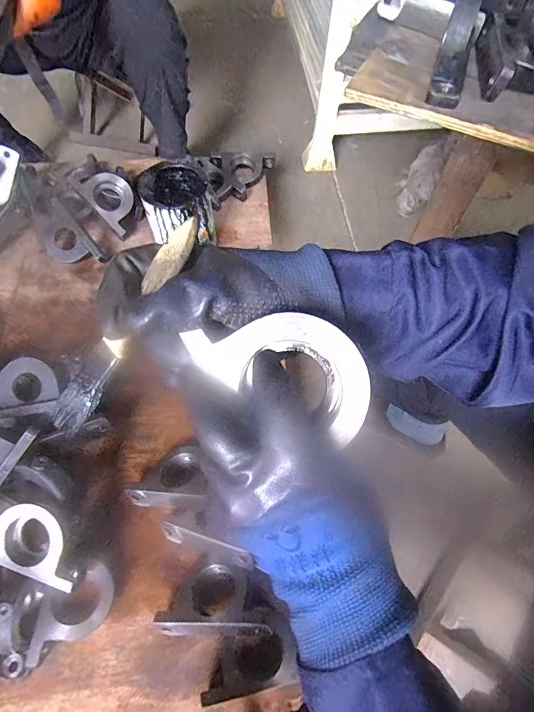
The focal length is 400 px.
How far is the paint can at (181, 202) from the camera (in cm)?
76.6
